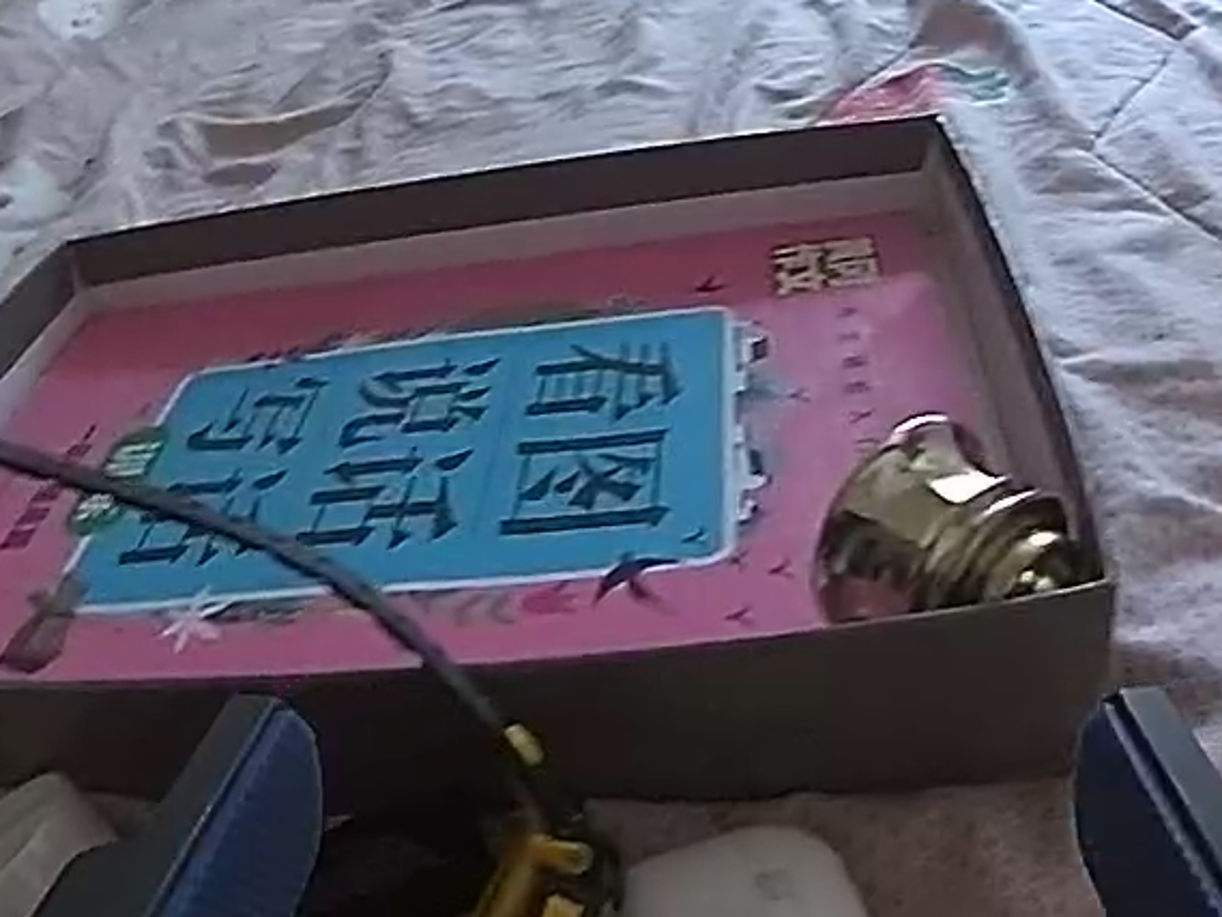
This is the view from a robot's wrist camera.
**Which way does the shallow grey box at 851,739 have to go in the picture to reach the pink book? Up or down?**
Up.

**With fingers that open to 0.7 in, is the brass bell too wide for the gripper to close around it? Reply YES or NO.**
YES.

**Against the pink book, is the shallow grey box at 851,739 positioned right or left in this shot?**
Right.

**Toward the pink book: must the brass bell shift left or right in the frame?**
Left.

